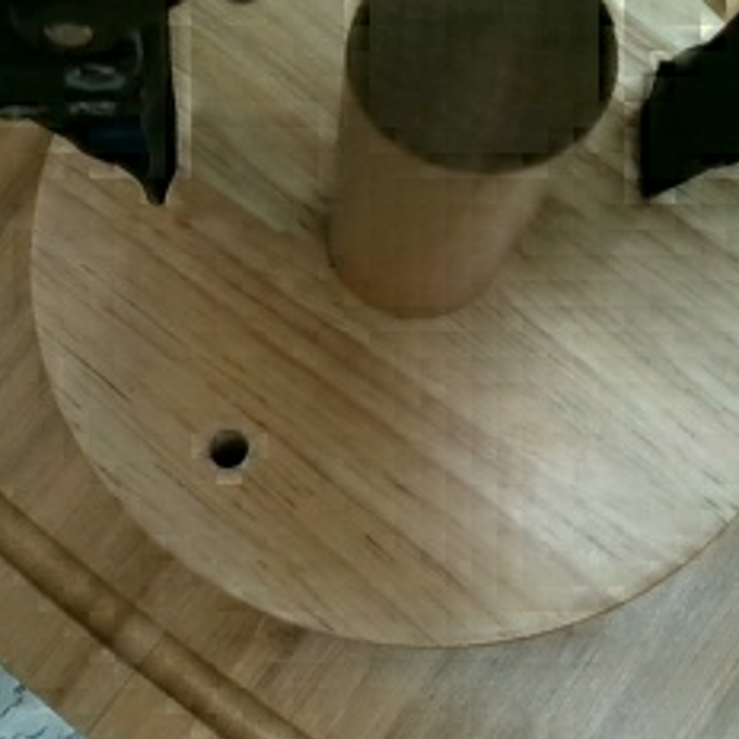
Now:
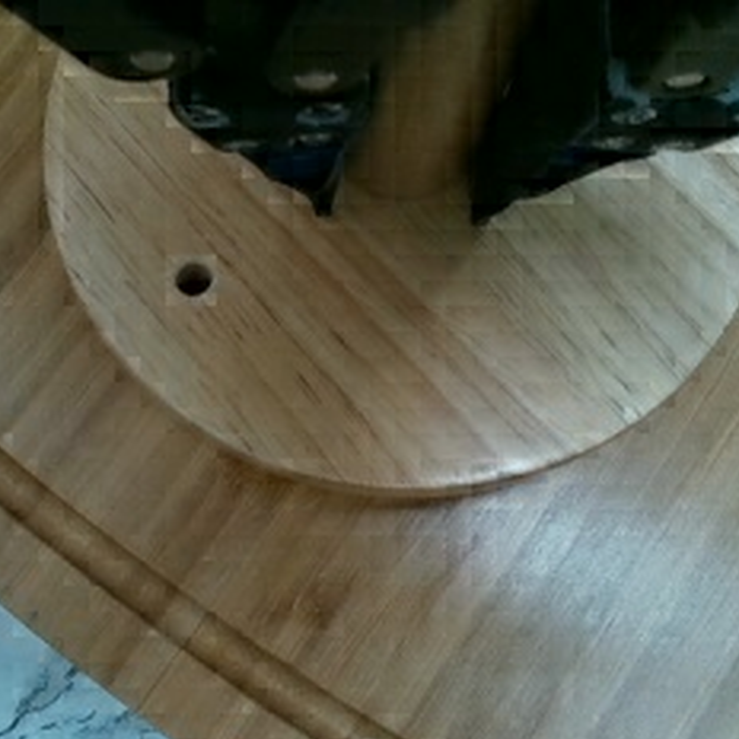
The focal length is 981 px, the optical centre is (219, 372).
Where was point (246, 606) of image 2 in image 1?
[206, 628]
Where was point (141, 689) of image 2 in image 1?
[91, 714]
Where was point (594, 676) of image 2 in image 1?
[569, 716]
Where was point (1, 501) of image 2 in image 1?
out of view
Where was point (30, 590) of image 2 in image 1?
out of view
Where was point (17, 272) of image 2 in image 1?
out of view
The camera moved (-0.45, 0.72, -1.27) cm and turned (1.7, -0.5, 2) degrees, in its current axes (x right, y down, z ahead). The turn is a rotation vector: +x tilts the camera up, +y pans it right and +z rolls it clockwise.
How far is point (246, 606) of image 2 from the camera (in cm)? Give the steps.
In image 1: (206, 628)
Lens distortion: small
Without the rotation = (206, 628) rotated by (-1.7, 0.5, -2) degrees = (224, 659)
Shift in y = 659 - 606 = 53 px
Pixels from centre = 659 - 372 = 287 px
Depth = (focal length * move down - pixels from centre * move ahead) / shift = (981 * 0.72 - 287 * (-1.27)) / 53 = (706.32 - (-364.49)) / 53 = 1070.81 / 53 = 20.2 cm
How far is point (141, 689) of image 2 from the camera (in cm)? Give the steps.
In image 1: (91, 714)
Lens distortion: small
Without the rotation = (91, 714) rotated by (-1.7, 0.5, -2) degrees = (111, 751)
Shift in y = 751 - 689 = 62 px
Pixels from centre = 751 - 372 = 379 px
Depth = (focal length * move down - pixels from centre * move ahead) / shift = (981 * 0.72 - 379 * (-1.27)) / 62 = (706.32 - (-481.33)) / 62 = 1187.65 / 62 = 19.2 cm
